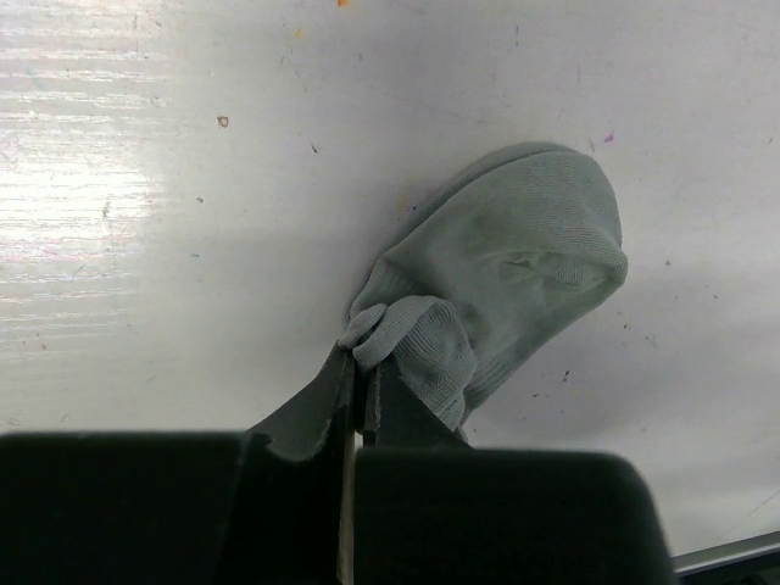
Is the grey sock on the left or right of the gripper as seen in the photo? right
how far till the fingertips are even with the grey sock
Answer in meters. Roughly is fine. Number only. 0.03
